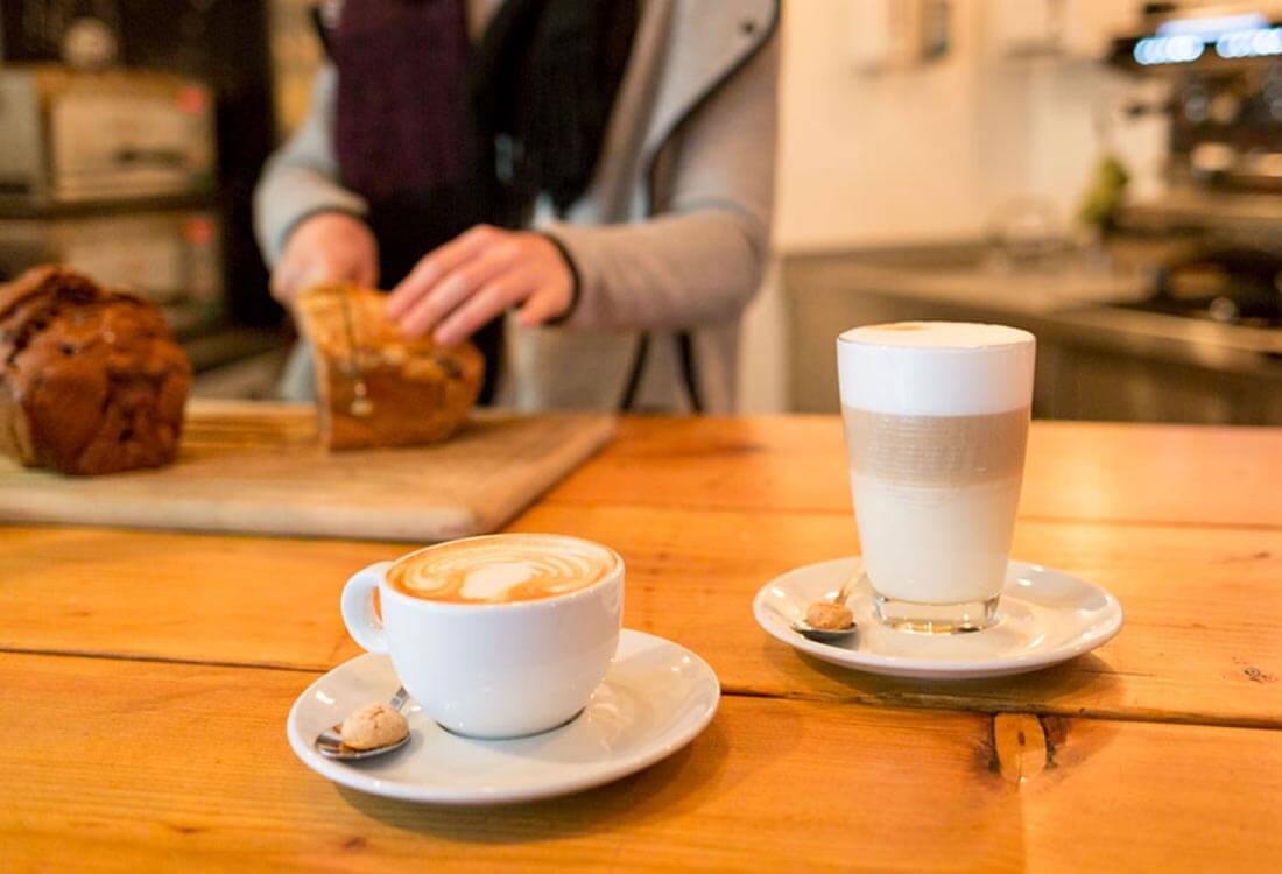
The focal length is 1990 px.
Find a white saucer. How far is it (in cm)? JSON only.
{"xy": [534, 763], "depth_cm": 70.5}
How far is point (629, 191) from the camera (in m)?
1.56
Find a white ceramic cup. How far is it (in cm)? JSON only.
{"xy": [491, 650], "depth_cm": 70.6}
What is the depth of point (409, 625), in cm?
71.4
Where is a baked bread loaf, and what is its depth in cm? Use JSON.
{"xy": [382, 373], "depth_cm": 119.6}
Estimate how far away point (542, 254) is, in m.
1.25
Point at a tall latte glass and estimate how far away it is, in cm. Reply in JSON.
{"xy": [935, 463], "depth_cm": 79.6}
